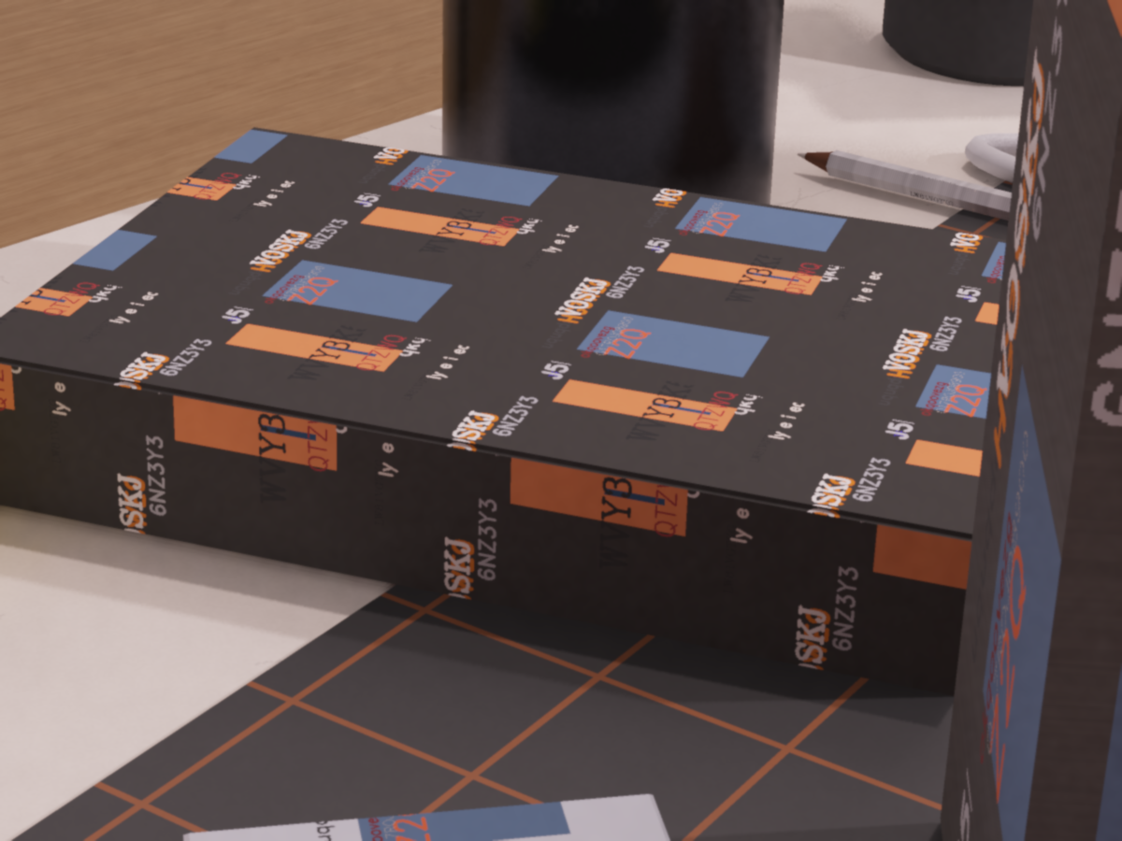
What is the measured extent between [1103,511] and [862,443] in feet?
0.58

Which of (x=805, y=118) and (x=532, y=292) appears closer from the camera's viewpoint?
(x=532, y=292)

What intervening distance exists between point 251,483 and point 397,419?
0.03 meters

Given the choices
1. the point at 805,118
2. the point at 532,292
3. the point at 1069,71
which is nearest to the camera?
the point at 1069,71

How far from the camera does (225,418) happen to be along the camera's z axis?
490 millimetres

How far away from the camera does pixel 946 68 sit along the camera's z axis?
0.77m

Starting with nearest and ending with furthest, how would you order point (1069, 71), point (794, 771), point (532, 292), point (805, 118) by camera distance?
point (1069, 71) < point (794, 771) < point (532, 292) < point (805, 118)

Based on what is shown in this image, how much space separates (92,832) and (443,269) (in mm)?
170

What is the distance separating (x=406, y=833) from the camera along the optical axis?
373mm

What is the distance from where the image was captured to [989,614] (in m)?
0.38

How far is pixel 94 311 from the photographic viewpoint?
0.52m

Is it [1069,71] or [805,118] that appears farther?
[805,118]

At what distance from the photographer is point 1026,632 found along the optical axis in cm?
33.3

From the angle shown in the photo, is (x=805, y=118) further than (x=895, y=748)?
Yes

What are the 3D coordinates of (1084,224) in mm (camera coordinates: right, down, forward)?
(61, -23, 303)

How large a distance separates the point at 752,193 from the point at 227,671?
23.9 cm

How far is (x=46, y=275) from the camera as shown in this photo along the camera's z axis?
0.62 metres

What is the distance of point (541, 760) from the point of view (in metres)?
0.44

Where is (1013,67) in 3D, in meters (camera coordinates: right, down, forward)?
(0.133, -0.104, 0.763)

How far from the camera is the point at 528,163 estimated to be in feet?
2.08

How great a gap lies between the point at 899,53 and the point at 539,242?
25.9cm

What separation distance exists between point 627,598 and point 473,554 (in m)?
0.03

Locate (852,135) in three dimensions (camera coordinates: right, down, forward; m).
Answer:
(0.082, -0.080, 0.728)
